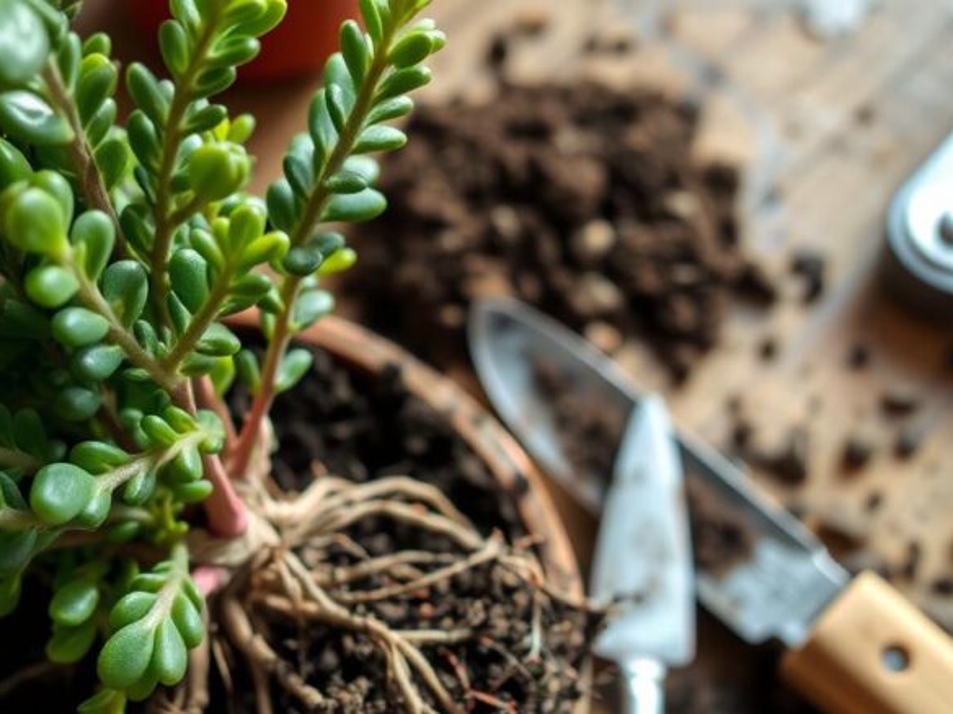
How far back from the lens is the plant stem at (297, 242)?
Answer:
Depth: 32.2 cm.
